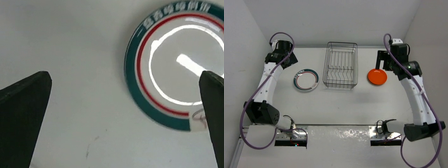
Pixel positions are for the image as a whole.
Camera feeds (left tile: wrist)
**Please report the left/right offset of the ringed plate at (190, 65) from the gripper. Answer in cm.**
Lining my fingers up with the ringed plate at (190, 65) takes a sideways move of 9.5 centimeters to the right.

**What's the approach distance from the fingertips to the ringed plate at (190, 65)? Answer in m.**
Along where the gripper points, the separation between its tips and the ringed plate at (190, 65) is 0.141 meters.

